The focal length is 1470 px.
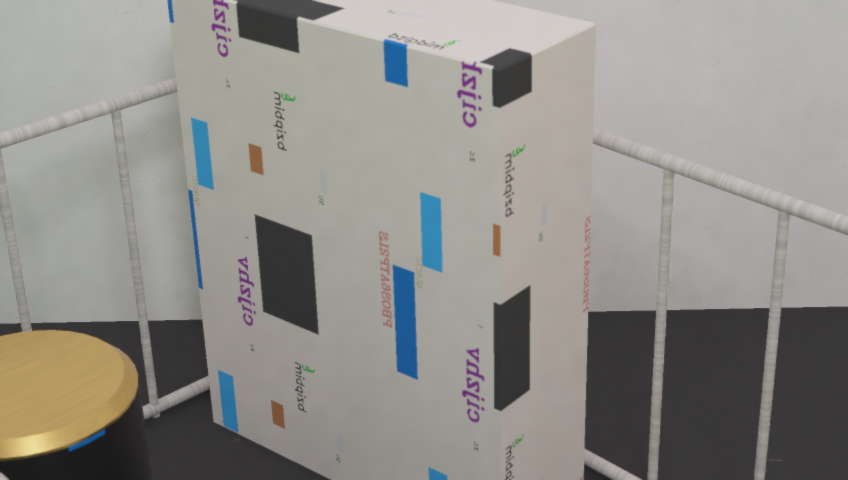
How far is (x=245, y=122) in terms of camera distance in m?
0.560

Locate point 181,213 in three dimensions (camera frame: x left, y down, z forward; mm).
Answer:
(116, -13, 706)

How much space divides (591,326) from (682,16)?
157 mm

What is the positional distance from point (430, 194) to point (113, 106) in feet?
0.498

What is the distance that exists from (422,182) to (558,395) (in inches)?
4.17

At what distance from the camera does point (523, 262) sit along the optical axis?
512 millimetres

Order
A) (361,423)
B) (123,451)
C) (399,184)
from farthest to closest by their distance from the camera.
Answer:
(361,423) > (399,184) > (123,451)

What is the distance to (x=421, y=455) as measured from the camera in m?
0.566

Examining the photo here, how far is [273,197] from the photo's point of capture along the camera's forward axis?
22.26 inches

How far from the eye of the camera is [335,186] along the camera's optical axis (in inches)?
21.27

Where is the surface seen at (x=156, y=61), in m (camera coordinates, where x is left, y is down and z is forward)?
(0.122, -0.081, 0.671)

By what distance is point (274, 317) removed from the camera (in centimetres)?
59.3

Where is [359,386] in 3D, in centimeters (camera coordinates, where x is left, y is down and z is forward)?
(2.5, 5.7, 57.5)

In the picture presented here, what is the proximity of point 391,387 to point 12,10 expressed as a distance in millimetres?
254

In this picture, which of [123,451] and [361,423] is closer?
[123,451]

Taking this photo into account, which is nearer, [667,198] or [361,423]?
[667,198]

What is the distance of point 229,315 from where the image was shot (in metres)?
0.613

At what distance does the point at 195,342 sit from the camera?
713 mm

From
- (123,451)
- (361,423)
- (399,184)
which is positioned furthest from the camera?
(361,423)

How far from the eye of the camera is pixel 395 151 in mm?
513

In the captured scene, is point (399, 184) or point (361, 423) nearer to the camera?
point (399, 184)

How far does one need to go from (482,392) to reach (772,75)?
0.778 ft

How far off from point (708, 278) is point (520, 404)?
21.5cm
